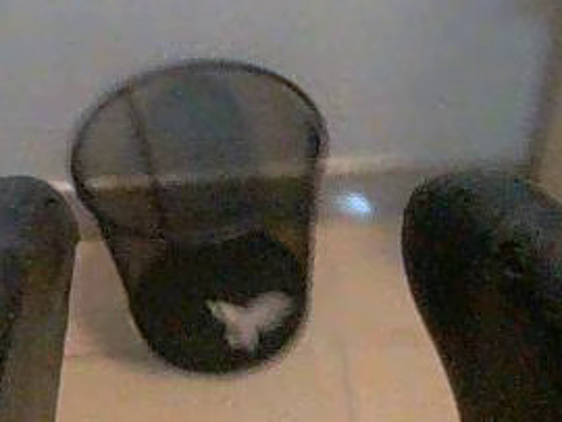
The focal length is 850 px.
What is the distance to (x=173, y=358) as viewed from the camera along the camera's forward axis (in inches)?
36.26

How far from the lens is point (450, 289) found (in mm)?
93

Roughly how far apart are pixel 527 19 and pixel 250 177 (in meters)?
0.346

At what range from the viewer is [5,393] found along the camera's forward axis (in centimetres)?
6.4

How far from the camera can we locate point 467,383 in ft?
0.300

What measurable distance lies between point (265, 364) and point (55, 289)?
2.801ft

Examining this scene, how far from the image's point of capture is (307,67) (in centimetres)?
91.6

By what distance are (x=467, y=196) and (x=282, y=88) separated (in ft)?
2.713

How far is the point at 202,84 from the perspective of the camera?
0.911 meters

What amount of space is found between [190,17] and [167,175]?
0.707 ft

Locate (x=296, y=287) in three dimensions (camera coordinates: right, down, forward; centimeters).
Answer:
(1.5, 8.1, 91.8)

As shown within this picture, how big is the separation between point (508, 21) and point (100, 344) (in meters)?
0.561

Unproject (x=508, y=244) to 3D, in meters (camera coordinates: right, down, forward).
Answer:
(0.021, 0.003, 0.081)

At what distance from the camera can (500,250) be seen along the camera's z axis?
0.268 feet

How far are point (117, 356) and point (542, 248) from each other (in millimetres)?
899

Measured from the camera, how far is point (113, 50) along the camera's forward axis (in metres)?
0.877

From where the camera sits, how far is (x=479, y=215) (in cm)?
8.7

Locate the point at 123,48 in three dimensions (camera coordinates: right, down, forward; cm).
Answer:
(-16.6, -17.2, 87.6)
